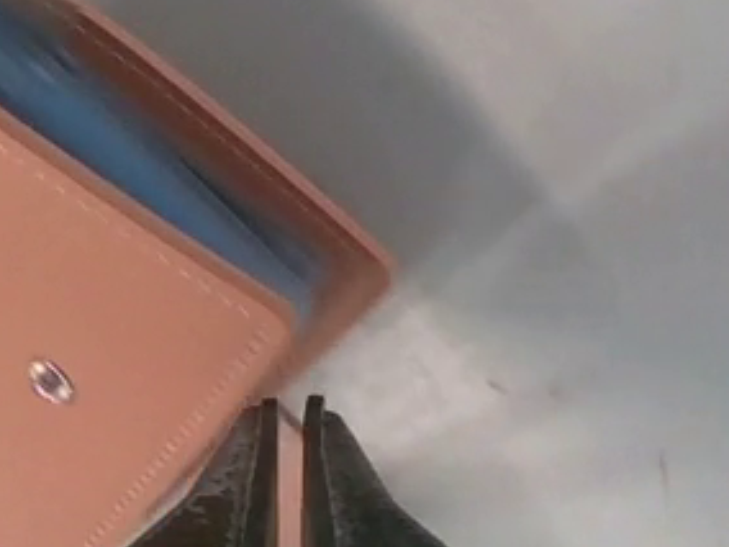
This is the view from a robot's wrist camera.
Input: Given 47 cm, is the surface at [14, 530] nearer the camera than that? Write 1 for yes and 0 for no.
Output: 1
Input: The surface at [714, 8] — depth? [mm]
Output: Roughly 140 mm.
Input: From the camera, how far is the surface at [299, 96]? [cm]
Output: Maybe 16.5 cm.
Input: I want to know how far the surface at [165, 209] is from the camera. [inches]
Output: Maybe 5.9 in.
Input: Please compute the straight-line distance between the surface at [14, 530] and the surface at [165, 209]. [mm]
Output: approx 78 mm
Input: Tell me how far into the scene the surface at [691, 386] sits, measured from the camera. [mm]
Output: Around 158 mm.
